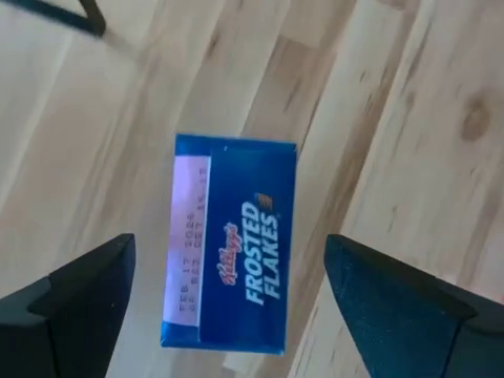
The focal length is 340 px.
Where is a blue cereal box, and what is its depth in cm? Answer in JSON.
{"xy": [231, 244], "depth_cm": 10.7}
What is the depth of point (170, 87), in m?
0.237
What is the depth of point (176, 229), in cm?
10.8
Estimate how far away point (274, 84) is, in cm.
23.8
